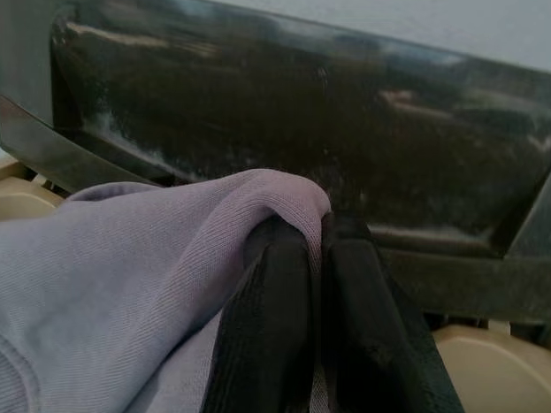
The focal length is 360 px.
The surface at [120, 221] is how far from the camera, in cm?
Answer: 9.7
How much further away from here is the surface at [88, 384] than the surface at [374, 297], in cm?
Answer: 3.6
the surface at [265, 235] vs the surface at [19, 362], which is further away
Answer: surface at [19, 362]
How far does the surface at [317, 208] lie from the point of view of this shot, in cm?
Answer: 8.5
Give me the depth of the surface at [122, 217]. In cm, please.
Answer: 9.8
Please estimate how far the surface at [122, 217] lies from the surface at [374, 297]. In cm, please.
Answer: 7.0
